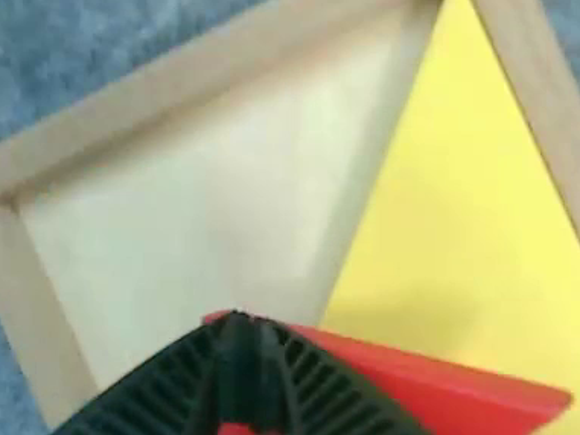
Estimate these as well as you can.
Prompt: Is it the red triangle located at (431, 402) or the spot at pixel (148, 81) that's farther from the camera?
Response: The spot at pixel (148, 81)

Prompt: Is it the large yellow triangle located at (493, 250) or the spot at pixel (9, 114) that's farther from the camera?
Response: The spot at pixel (9, 114)

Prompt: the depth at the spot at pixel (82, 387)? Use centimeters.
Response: ~14.7 centimeters

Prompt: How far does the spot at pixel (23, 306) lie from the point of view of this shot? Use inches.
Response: ~5.7 inches

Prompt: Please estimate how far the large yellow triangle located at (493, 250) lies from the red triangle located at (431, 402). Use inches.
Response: ~1.2 inches

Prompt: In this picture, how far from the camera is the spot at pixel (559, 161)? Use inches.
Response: ~4.5 inches

